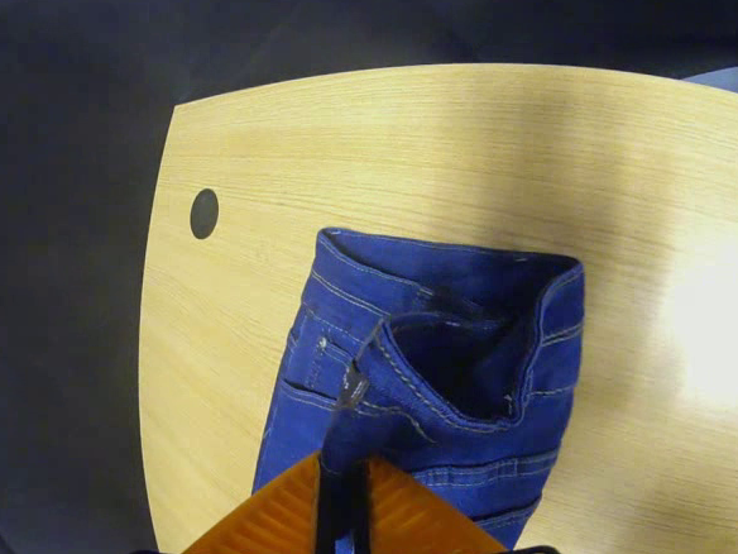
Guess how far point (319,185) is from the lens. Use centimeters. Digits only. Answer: 29.3
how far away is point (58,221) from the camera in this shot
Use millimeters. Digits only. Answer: 355
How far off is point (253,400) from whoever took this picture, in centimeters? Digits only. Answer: 33.7
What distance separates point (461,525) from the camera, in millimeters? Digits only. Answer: 87
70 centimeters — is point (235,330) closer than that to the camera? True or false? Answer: True.
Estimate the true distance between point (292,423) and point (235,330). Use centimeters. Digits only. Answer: 11.2
